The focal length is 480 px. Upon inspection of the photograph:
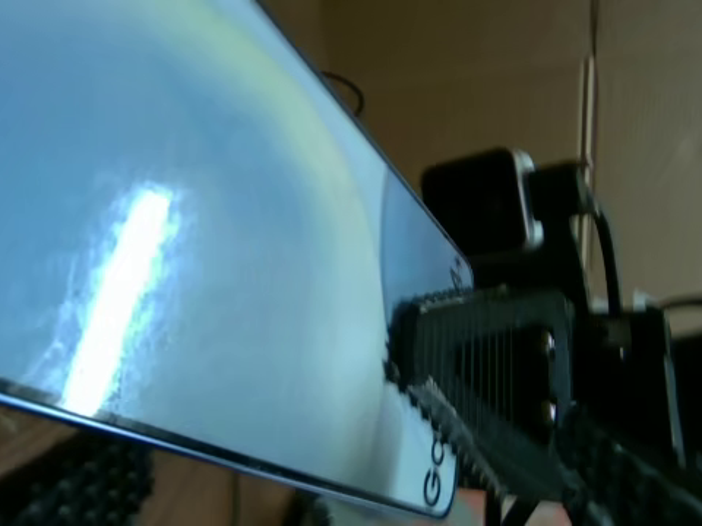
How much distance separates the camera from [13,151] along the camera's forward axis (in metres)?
0.049

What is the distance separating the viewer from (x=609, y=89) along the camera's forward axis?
783 millimetres

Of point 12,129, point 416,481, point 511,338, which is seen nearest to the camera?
point 12,129

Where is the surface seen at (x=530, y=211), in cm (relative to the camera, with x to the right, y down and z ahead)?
(6.9, -2.0, 18.5)

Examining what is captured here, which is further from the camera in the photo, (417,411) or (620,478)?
(417,411)

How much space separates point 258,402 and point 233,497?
48.8 cm

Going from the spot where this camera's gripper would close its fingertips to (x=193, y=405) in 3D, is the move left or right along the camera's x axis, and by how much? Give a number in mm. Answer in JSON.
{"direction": "left", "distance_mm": 19}

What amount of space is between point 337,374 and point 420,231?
0.163ft

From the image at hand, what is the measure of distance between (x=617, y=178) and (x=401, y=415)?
864 mm

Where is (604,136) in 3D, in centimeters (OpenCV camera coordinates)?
(42.8, -21.4, 80.6)

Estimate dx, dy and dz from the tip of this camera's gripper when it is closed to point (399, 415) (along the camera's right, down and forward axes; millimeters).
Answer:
(13, 0, 10)

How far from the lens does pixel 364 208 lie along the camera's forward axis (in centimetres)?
10.2

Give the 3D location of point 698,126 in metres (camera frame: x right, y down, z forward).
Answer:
(0.561, -0.221, 0.770)

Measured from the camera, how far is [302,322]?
0.083 meters

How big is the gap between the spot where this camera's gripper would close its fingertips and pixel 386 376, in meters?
0.016

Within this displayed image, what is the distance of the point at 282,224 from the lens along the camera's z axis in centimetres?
8.1

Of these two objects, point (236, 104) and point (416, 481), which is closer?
point (236, 104)

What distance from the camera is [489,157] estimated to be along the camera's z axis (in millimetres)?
192

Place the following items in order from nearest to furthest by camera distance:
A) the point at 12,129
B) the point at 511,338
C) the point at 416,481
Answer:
the point at 12,129 → the point at 416,481 → the point at 511,338

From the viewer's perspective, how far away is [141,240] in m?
0.060

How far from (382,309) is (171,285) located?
51 mm

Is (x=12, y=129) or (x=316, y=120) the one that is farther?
(x=316, y=120)

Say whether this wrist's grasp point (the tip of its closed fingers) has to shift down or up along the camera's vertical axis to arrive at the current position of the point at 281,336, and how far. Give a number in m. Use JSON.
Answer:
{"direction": "up", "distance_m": 0.022}

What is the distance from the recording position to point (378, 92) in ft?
2.854

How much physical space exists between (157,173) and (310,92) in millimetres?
39

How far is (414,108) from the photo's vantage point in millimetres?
864

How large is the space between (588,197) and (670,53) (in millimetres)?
761
